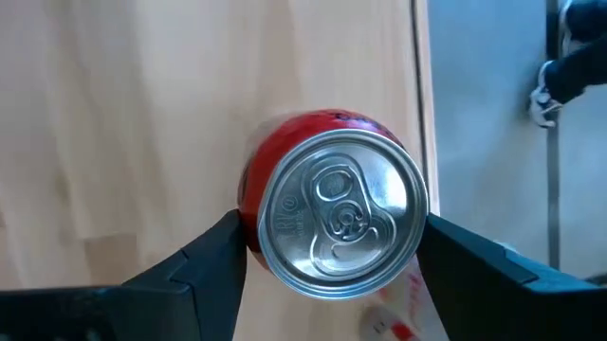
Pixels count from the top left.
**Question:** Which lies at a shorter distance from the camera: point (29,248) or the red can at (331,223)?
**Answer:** The red can at (331,223)

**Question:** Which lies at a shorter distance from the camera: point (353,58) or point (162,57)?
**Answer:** Point (162,57)

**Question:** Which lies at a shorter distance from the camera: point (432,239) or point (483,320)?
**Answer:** Point (483,320)

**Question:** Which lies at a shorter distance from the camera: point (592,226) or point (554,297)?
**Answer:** Point (554,297)

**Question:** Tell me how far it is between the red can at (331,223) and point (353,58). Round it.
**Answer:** 17 cm

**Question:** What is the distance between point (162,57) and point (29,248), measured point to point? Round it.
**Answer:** 18 cm

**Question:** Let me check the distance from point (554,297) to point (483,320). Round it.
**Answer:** 2 cm

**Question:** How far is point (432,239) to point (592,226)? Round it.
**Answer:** 185 cm

